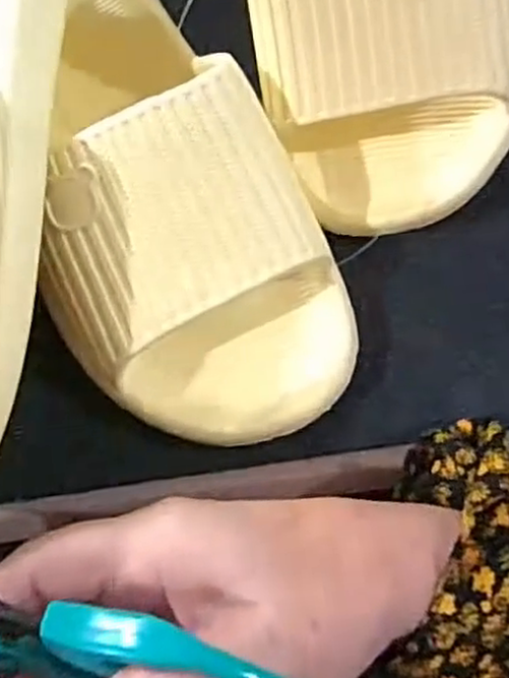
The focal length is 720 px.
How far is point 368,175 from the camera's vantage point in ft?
0.93

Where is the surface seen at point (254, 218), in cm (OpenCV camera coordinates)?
(0.0, -4.2, 24.3)

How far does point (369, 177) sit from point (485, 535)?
0.13m

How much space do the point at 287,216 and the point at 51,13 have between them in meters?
0.11

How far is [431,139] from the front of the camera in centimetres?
27.5

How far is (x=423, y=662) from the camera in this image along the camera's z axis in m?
0.24

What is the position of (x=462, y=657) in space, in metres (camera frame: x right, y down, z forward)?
(0.061, 0.090, 0.234)

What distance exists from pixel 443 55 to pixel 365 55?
0.03 m

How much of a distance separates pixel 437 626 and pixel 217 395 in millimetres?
99

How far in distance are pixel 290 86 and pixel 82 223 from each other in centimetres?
8.9

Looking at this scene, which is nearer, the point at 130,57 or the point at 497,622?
the point at 497,622

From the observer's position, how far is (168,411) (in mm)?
267

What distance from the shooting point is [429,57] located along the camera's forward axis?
0.24 m

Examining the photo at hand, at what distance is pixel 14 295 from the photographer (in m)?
0.23

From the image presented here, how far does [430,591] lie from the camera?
231mm

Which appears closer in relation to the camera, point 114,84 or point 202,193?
point 202,193

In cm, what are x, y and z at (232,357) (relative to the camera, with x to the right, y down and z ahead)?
(-0.8, 0.5, 27.3)

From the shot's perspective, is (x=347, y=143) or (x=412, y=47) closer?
(x=412, y=47)

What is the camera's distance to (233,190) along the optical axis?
23.9cm

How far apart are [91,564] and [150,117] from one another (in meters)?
0.14

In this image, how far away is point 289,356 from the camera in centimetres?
27.4
